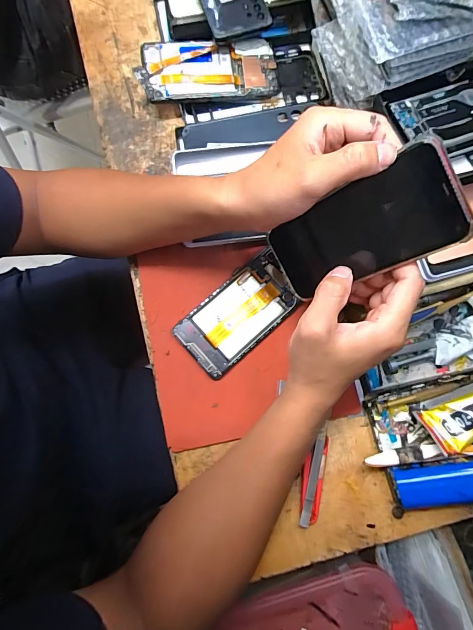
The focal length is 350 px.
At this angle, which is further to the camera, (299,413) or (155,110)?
(155,110)

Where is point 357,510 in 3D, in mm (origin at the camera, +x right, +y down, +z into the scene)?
(121, 196, 349)

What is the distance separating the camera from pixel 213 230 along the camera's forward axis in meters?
0.32

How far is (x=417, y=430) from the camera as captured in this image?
14.16 inches

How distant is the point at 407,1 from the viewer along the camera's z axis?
28.7 centimetres

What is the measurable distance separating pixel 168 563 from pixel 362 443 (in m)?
0.21

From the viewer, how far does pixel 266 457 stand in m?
0.29

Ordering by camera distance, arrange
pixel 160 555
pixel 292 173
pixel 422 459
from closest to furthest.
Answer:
pixel 292 173 < pixel 160 555 < pixel 422 459

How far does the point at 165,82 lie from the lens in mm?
405

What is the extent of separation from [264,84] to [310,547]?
1.700ft

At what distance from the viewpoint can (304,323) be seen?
0.26 meters

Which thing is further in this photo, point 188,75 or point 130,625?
point 188,75

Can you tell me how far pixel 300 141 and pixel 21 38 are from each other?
0.63 meters

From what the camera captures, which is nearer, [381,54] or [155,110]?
[381,54]

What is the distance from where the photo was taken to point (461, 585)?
40.6cm

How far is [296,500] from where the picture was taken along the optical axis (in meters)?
0.35

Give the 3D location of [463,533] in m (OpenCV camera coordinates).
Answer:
(0.321, 0.310, 0.494)

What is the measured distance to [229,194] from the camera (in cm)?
27.5

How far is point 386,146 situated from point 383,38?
5.46 inches

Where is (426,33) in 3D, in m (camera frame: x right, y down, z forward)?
(0.163, -0.241, 0.299)

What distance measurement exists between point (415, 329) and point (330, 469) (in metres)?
0.17

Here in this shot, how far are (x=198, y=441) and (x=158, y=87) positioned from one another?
401mm

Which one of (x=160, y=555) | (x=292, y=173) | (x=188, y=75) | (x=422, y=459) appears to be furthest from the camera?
(x=188, y=75)
